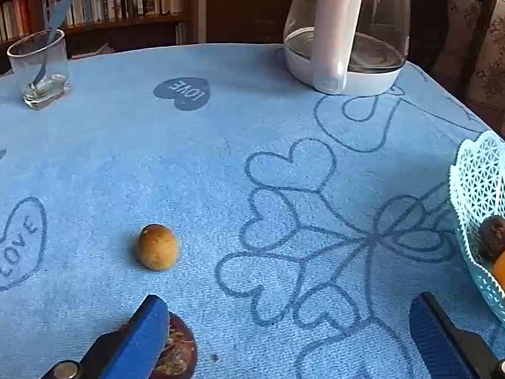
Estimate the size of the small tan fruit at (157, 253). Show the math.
True size ≈ 2.7 cm
Endpoints: (157, 223), (157, 271)
Apparent size = 271 − 223 = 48 px
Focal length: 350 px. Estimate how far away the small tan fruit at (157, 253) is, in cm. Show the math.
Depth = focal length × true size / apparent size = 350 × 2.7 / 48 = 19.7 cm
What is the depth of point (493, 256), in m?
0.204
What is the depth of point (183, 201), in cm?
23.6
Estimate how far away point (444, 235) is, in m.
0.238
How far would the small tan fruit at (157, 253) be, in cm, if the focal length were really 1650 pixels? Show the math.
Depth = focal length × true size / apparent size = 1650 × 2.7 / 48 = 92.8 cm
